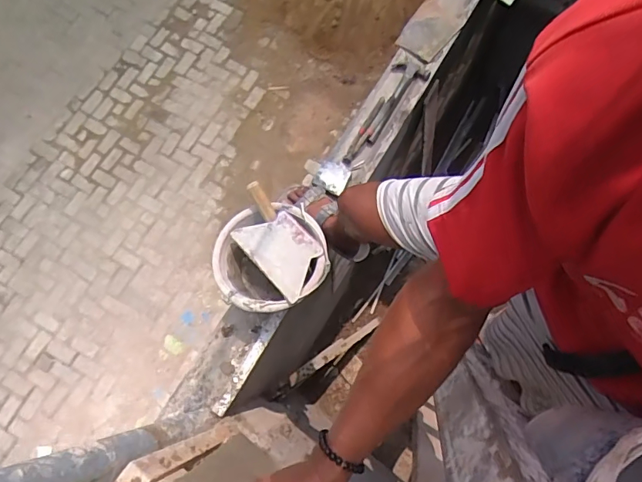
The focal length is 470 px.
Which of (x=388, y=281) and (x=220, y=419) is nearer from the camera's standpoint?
(x=220, y=419)

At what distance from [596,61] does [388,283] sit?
2294mm

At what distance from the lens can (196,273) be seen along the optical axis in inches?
110.76

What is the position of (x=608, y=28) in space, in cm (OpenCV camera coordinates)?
(13.5, -10.0, 22.2)

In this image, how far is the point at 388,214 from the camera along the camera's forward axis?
653 millimetres

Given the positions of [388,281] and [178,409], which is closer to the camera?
[178,409]

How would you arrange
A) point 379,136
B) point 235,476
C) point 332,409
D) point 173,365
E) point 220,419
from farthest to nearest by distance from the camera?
1. point 173,365
2. point 332,409
3. point 379,136
4. point 220,419
5. point 235,476

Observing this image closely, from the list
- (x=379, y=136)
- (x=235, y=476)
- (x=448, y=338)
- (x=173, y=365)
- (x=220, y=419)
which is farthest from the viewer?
(x=173, y=365)

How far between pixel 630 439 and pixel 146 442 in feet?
2.074

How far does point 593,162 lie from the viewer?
0.241m

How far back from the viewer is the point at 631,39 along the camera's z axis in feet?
0.702

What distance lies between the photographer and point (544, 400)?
0.715 m

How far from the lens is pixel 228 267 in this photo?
1.017 metres

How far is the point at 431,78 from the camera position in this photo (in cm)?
122.7

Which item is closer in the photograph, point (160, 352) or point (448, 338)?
point (448, 338)

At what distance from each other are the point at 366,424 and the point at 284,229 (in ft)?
1.908

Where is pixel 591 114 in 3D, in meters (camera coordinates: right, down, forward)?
(0.132, -0.061, 0.228)

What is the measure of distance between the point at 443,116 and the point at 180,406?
1709 mm

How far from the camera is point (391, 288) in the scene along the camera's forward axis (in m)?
2.516

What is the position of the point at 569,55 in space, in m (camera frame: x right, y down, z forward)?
(0.126, -0.094, 0.238)

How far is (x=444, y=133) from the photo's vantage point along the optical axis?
228.3 centimetres

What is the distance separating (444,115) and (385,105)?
106.4cm

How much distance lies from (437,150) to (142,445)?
2003 millimetres
